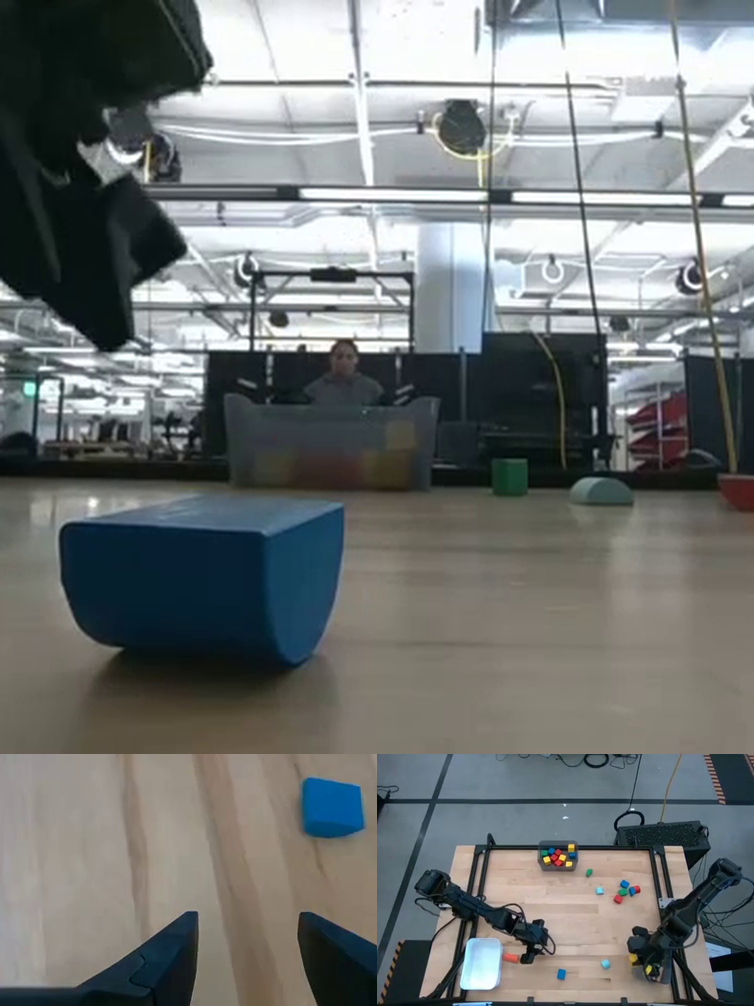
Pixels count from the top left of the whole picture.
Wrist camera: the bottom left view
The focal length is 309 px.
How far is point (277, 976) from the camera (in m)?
0.175
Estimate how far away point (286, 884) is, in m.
0.190
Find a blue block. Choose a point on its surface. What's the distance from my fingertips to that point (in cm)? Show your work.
Where the fingertips would meet: pixel (247, 930), depth ≈ 11.0 cm
Blue block: pixel (333, 807), depth ≈ 18.7 cm
Ahead = object depth - fingertip depth = 18.7 - 11.0 = 7.7 cm
Right of the fingertips ≈ 6.0 cm
Down from the fingertips ≈ -6.1 cm
Straight-line distance = √(ahead² + right² + down²) = √(7.7² + 6.0² + (-6.1)²) = 11.5 cm
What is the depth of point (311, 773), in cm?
21.6
